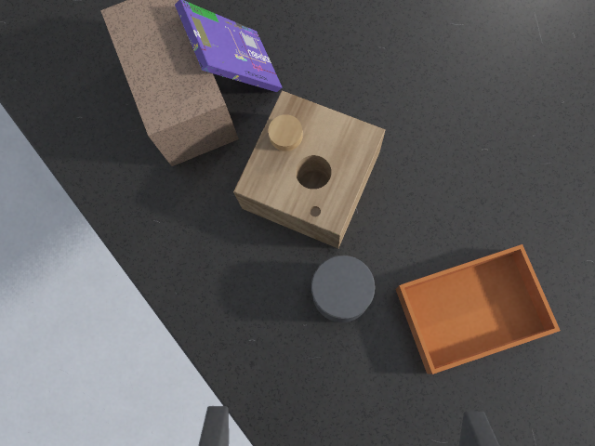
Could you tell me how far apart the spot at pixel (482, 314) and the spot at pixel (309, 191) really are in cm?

15.4 centimetres

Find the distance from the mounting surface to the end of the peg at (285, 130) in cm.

0.9 centimetres

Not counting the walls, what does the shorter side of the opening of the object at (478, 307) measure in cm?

5.8 centimetres

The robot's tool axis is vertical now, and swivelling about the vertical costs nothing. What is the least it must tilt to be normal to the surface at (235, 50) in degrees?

56°

